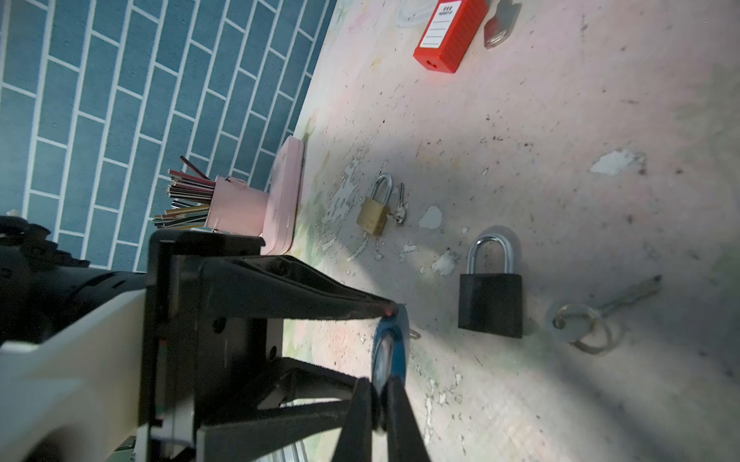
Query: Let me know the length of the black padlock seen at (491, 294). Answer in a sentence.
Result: The real-world length of the black padlock seen at (491, 294) comes to approximately 5.0cm.
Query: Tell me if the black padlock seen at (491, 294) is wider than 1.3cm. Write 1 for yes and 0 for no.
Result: 1
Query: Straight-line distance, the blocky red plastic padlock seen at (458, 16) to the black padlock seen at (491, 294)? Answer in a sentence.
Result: The black padlock seen at (491, 294) lies at a distance from the blocky red plastic padlock seen at (458, 16) of about 18.2cm.
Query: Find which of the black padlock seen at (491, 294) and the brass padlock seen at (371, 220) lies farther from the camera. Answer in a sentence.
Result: Of the black padlock seen at (491, 294) and the brass padlock seen at (371, 220), the one farther from the camera is the brass padlock.
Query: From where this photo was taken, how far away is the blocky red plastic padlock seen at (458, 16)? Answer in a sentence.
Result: The distance between the lens and the blocky red plastic padlock seen at (458, 16) is 18.4cm.
